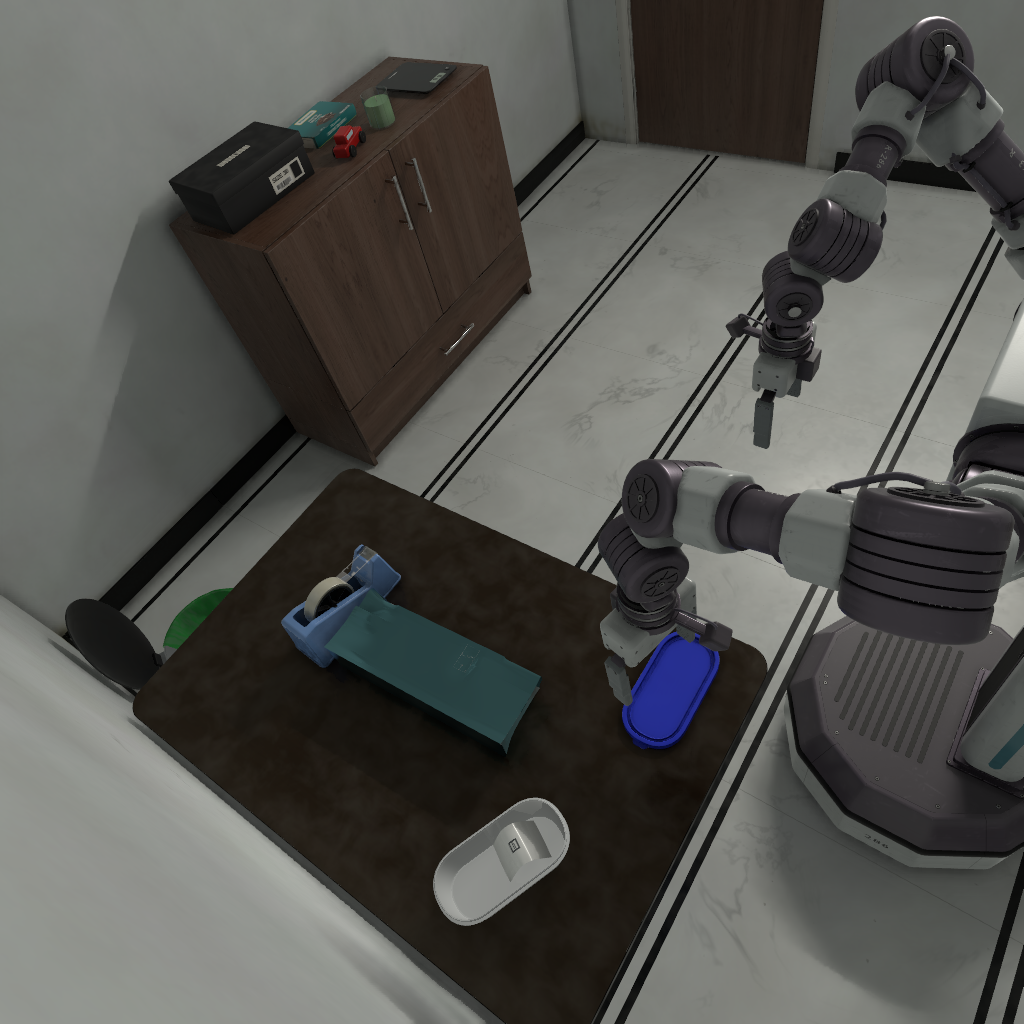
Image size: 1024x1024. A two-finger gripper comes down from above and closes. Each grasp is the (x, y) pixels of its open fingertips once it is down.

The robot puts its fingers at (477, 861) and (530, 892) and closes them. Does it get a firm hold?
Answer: No

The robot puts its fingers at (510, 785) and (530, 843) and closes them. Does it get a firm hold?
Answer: No

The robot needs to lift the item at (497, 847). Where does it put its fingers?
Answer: [[495, 831], [545, 867]]

